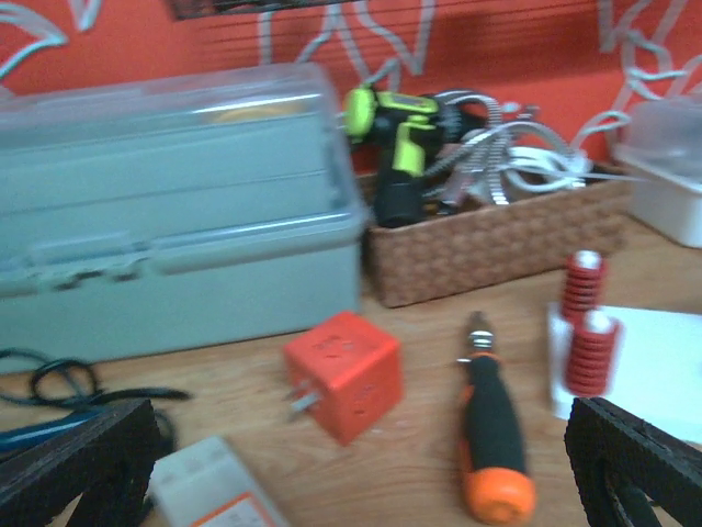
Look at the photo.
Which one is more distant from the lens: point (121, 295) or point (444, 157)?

point (444, 157)

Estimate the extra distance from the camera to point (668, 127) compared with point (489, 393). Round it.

around 7 inches

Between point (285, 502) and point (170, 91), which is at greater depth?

point (170, 91)

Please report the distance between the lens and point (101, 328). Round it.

around 14 inches

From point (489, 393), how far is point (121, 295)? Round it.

around 12 inches

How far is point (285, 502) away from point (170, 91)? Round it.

around 13 inches

